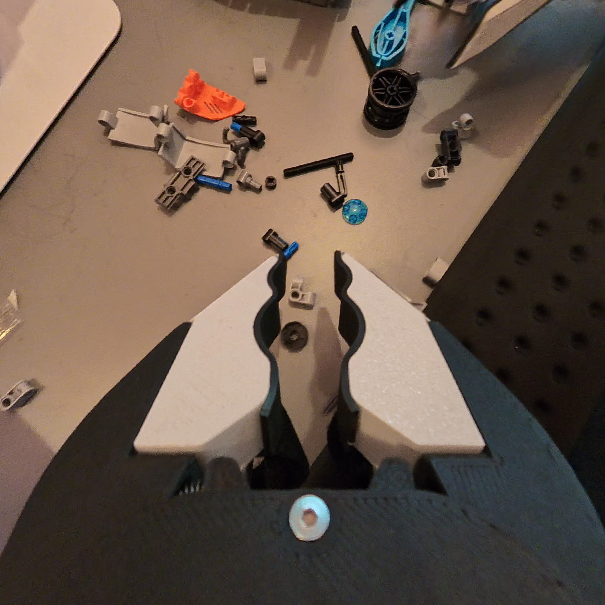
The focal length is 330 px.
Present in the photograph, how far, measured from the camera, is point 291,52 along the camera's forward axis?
228mm

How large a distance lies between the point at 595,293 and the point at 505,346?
6.1cm

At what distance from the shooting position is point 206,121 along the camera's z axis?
0.22 m

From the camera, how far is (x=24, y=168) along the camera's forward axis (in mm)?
213

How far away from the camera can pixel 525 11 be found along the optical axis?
156 millimetres

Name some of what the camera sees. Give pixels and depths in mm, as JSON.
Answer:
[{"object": "small grey connector", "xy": [301, 295], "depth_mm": 190}]

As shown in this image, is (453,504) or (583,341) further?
(583,341)

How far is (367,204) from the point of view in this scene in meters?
0.21

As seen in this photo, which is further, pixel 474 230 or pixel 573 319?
pixel 474 230

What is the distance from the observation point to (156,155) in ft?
0.70

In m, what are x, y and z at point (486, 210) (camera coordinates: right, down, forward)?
(0.119, -0.060, 0.204)

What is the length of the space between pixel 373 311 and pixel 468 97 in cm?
21.3

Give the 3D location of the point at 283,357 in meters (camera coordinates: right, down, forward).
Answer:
(-0.011, 0.031, 0.190)

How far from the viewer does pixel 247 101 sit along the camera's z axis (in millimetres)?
221

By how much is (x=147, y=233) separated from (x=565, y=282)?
0.24 metres

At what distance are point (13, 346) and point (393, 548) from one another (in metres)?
0.23

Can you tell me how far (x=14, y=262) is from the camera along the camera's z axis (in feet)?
0.66

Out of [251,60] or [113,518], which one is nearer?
[113,518]
